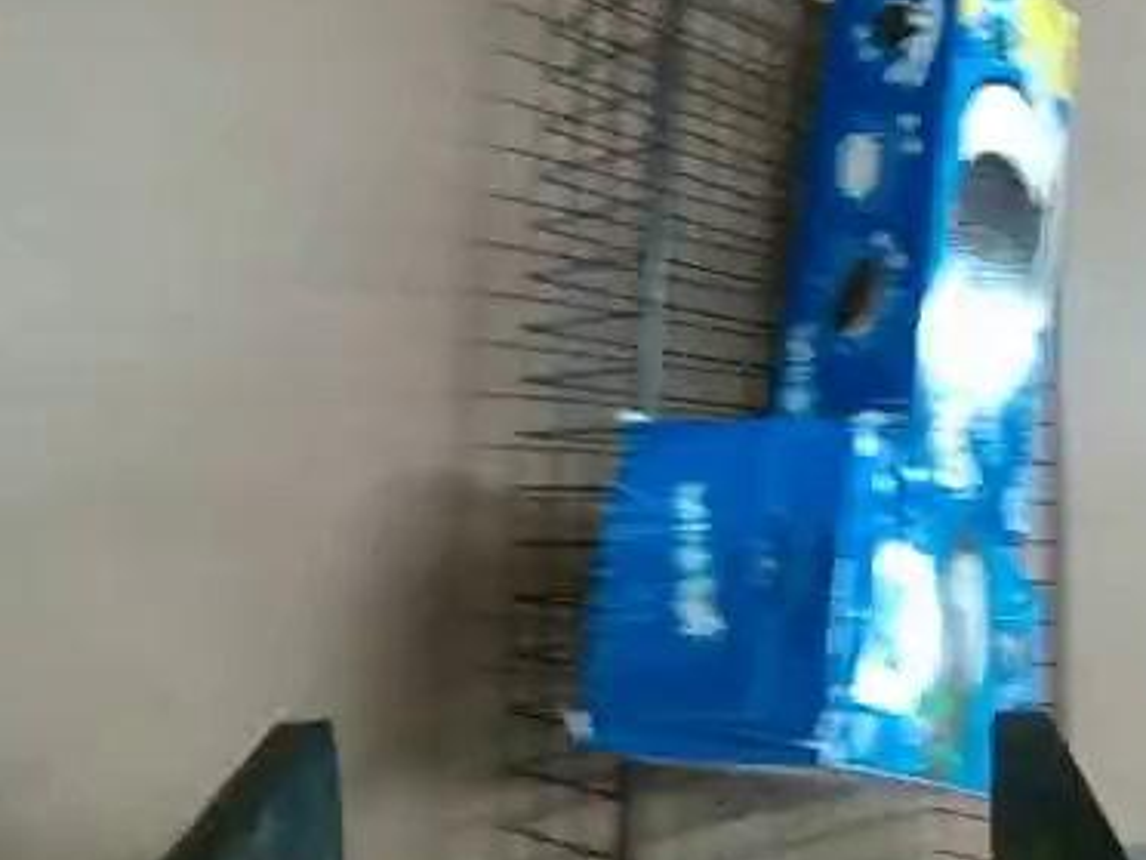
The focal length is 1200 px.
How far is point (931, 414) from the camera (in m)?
0.318
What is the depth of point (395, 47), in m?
0.278
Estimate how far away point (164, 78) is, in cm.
23.9
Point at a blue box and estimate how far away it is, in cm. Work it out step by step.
Location: (802, 608)
Edges: (798, 766), (829, 423)
Size in pixels = sqrt((829 - 798)^2 + (766 - 423)^2) = 344 px
Physical size: about 6.1 cm
Depth = focal length * physical size / size in pixels = 1200 * 6.1 / 344 = 21.3 cm
